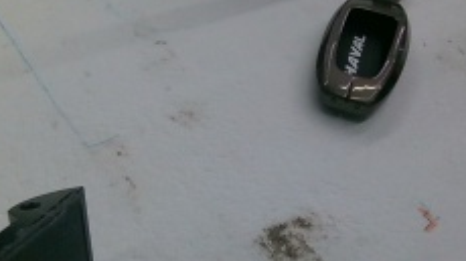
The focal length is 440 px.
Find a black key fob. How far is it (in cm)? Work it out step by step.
Location: (365, 39)
Opposite edges: (329, 27), (406, 52)
Apparent size = √((406 - 329)² + (52 - 27)²) = 81 px
Real size ≈ 3.9 cm
Distance from the camera = focal length · real size / apparent size = 440 · 3.9 / 81 = 21.2 cm
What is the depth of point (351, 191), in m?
0.177
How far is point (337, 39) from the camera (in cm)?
21.3
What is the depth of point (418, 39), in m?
0.249
